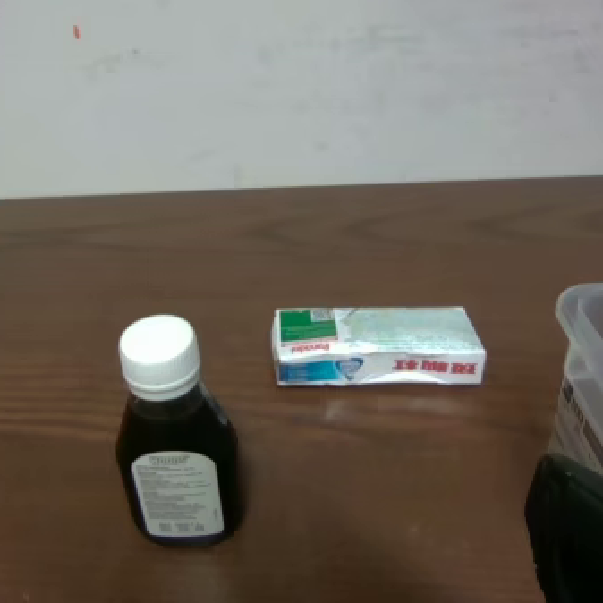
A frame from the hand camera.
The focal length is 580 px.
the bottle span across (meters): 0.05
length (the box at (339, 346)) (meters): 0.12
the box at (339, 346) width (real) (meters): 0.05
dist the bottle at (176, 444) to the box at (339, 346) (meters): 0.14
the bottle camera depth (meters): 0.23
